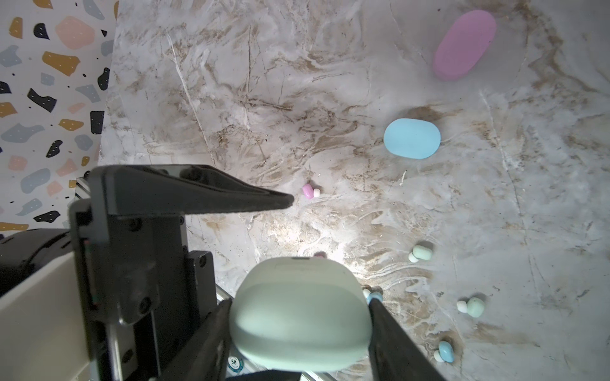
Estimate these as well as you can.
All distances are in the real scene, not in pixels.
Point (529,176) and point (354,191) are 0.186 meters apart.
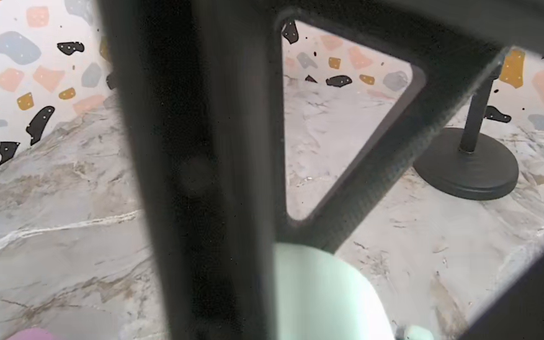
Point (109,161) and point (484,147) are 0.449 meters apart.
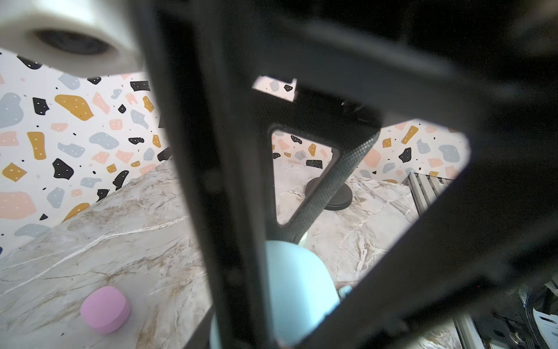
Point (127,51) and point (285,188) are 0.453 meters apart.
